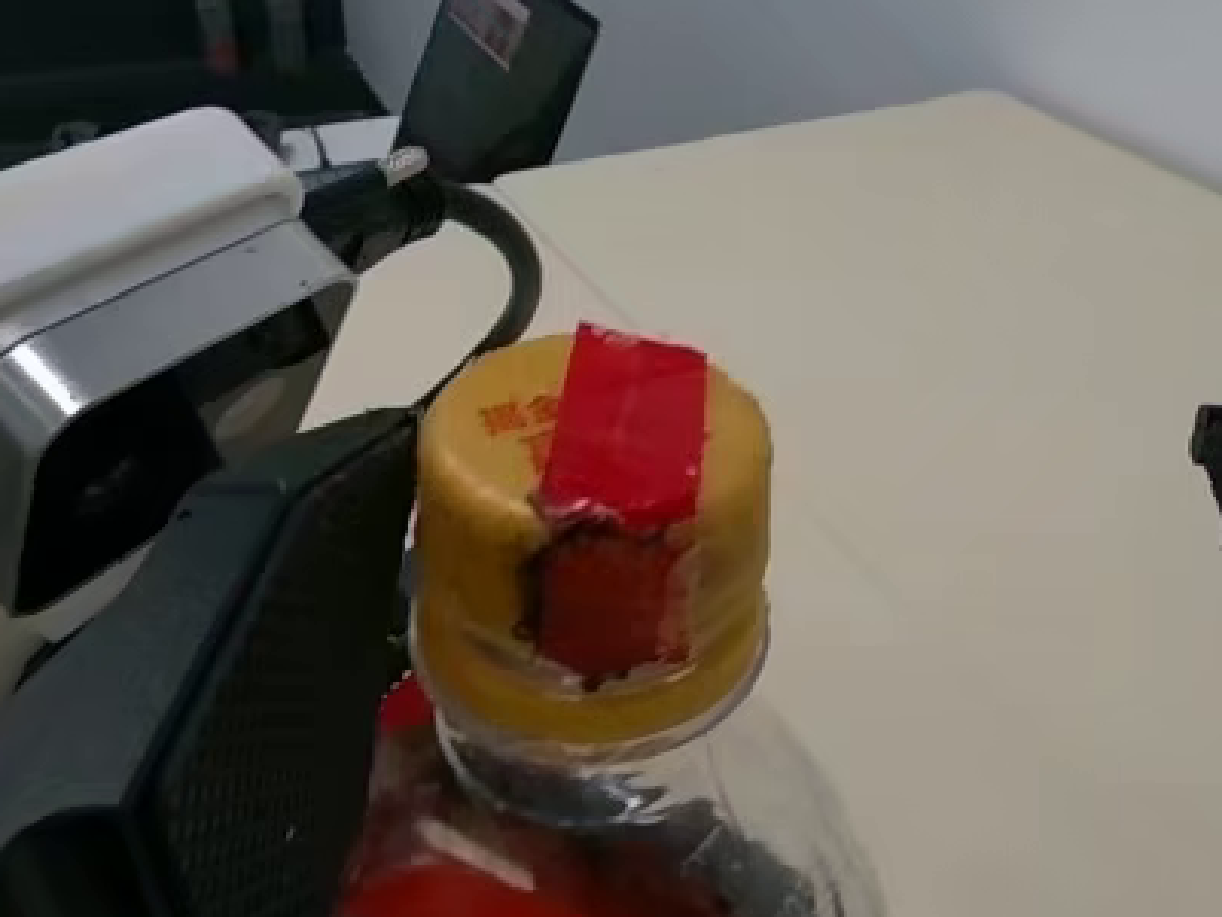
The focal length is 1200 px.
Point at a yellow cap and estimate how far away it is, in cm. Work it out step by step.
Location: (492, 543)
Endpoints: (420, 537), (767, 544)
Apparent size = sqrt((767 - 420)^2 + (544 - 537)^2) = 347 px
Real size ≈ 2.7 cm
Depth = focal length * real size / apparent size = 1200 * 2.7 / 347 = 9.3 cm
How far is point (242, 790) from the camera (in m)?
0.07
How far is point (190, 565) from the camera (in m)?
0.07
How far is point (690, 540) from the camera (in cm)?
8.8
